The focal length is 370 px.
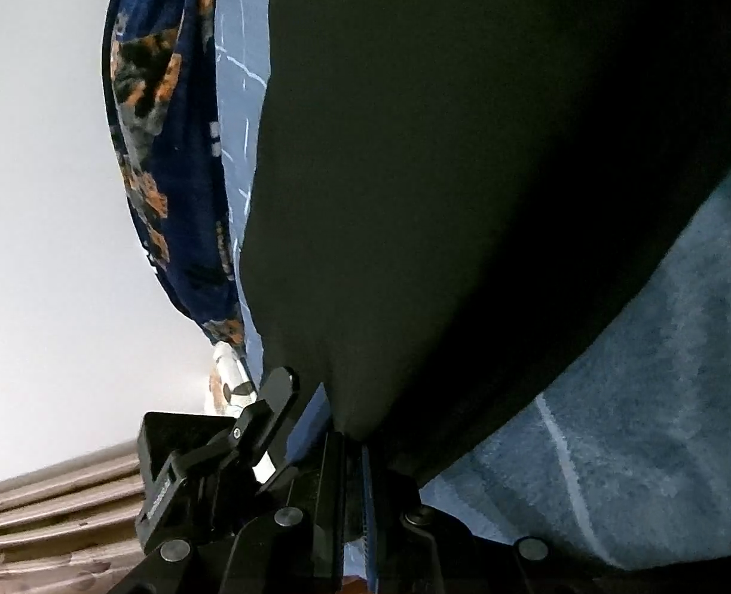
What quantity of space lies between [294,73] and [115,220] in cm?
65.2

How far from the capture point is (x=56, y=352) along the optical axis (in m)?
0.688

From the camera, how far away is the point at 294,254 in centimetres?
17.6

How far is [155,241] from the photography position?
539 millimetres

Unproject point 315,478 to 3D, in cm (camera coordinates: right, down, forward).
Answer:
(-1.4, 5.1, 9.4)

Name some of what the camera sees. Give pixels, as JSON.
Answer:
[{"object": "pants", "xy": [473, 152]}]

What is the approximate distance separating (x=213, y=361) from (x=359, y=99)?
3.447ft

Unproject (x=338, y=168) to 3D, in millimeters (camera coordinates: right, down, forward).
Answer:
(-8, -42, 115)

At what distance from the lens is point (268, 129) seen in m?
0.166

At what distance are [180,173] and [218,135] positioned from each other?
2.73 inches

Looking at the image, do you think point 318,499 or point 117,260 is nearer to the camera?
point 318,499

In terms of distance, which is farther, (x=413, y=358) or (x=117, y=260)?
(x=117, y=260)

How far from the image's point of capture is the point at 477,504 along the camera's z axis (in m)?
0.102

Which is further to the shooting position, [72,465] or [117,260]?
[72,465]

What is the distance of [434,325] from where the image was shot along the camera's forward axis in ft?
0.279

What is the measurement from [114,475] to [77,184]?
3.358 feet

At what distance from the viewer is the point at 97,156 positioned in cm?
48.5

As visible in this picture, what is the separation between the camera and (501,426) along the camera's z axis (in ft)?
0.285
